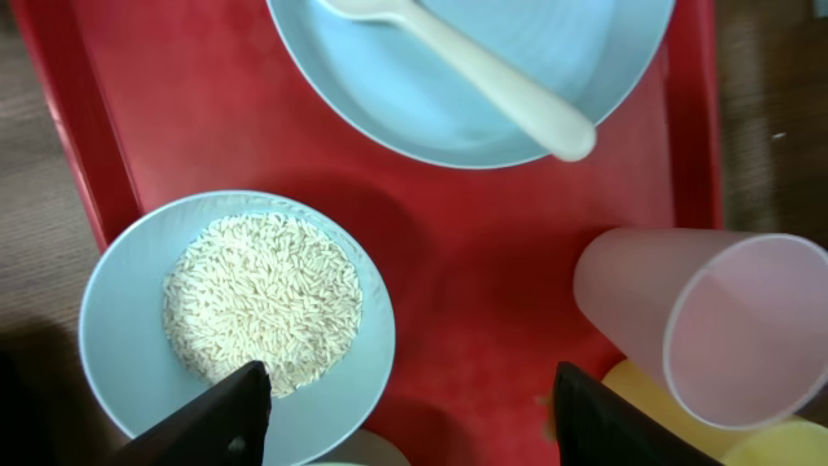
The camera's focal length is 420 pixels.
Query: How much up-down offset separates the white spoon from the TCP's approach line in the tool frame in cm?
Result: Just 3.8cm up.
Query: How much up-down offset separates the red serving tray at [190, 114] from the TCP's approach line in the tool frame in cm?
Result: Just 3.8cm up.
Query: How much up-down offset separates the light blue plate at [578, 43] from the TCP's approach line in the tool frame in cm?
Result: Just 6.6cm up.
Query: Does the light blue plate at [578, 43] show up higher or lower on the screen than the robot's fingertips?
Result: The light blue plate at [578, 43] is higher in the photo.
